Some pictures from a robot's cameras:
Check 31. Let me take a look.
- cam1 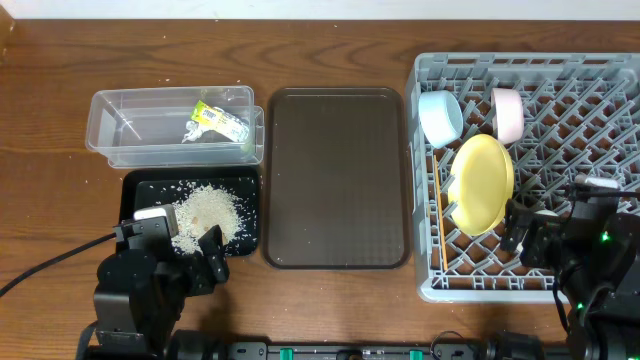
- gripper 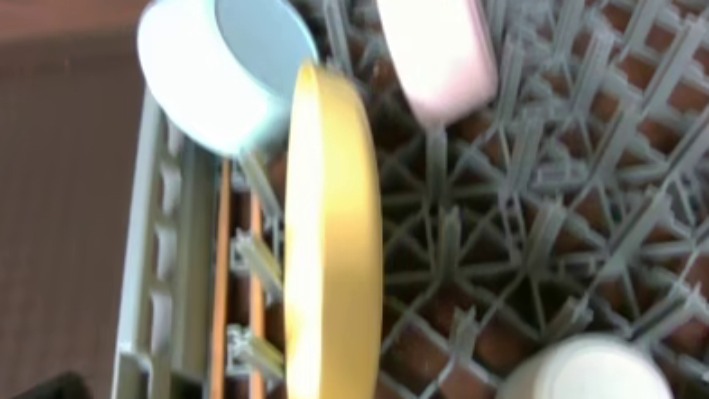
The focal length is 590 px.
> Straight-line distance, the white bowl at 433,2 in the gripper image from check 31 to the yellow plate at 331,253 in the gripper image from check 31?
Roughly 19.1 centimetres.
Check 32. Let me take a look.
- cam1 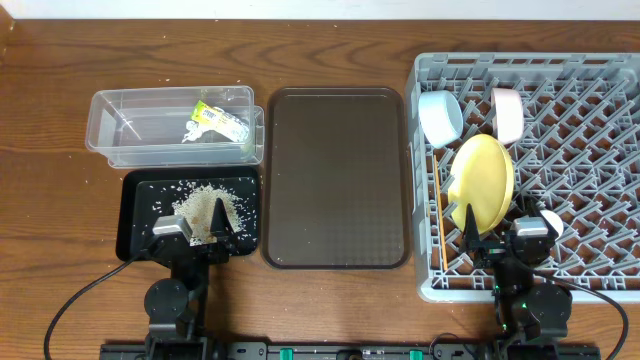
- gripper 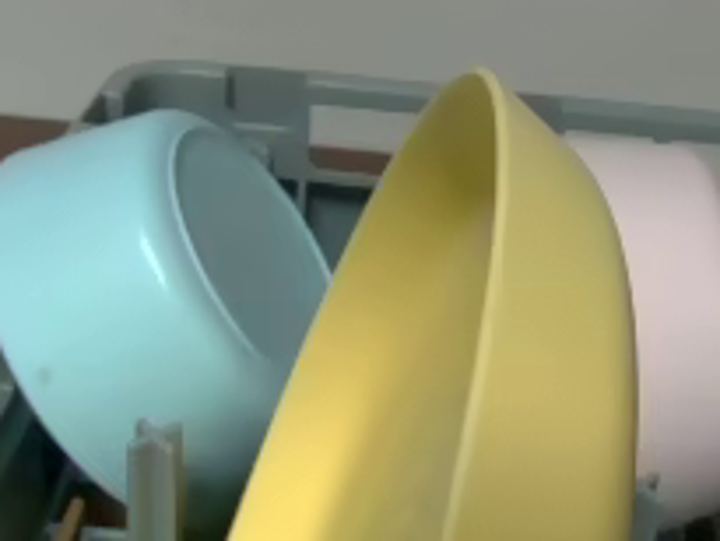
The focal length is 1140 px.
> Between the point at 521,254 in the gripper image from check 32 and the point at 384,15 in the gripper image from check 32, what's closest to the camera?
The point at 521,254 in the gripper image from check 32.
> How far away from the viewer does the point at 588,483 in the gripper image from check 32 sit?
Roughly 10.0 centimetres.
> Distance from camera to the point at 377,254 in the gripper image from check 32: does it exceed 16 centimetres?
Yes.
